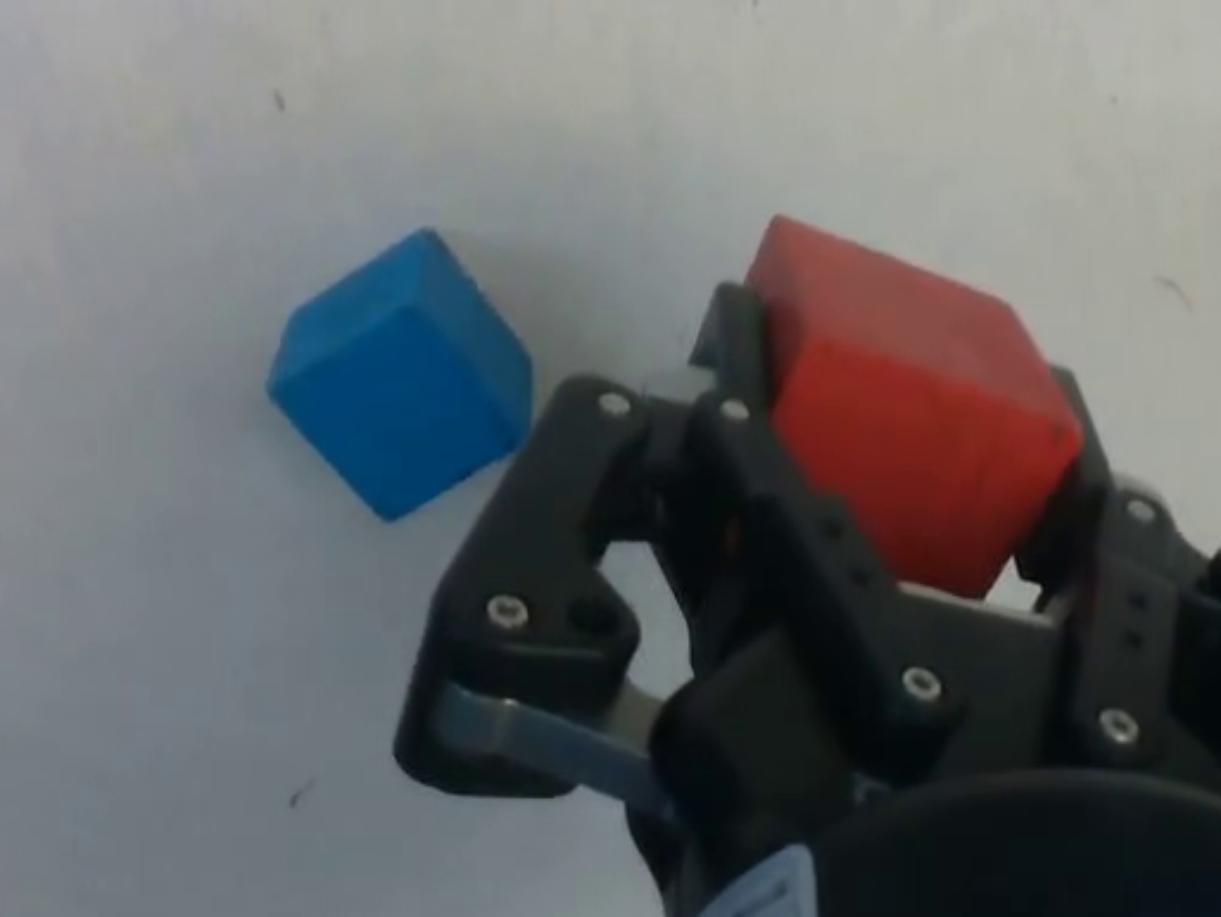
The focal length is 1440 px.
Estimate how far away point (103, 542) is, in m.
0.452
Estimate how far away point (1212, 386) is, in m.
0.454
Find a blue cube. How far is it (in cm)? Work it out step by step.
Position in the image: (405, 374)
Edge pixels: (334, 285), (470, 475)
Apparent size = √((470 - 334)² + (475 - 285)²) = 234 px
True size ≈ 6.6 cm
Depth = focal length · true size / apparent size = 1440 · 6.6 / 234 = 40.6 cm
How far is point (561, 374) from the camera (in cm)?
43.2
